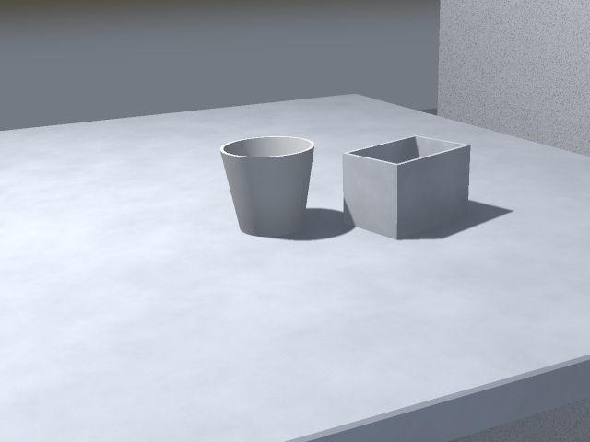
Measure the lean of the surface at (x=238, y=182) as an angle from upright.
10 deg.
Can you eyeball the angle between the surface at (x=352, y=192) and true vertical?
0 deg.
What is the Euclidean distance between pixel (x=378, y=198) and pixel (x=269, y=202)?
9.4 centimetres.
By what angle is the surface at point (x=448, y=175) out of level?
90 deg.
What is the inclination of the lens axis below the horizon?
19 deg.
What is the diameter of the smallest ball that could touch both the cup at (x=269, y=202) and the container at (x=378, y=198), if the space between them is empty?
2.6 centimetres.
